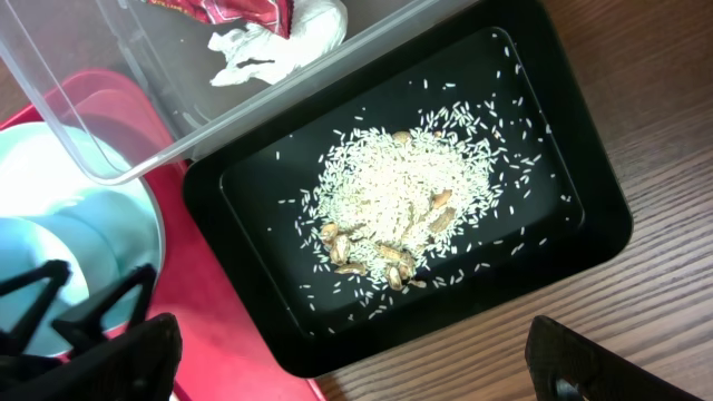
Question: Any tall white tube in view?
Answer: No

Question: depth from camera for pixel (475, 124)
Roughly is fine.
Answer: 27 centimeters

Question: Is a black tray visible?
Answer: Yes

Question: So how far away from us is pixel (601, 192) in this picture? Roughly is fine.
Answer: 24 centimeters

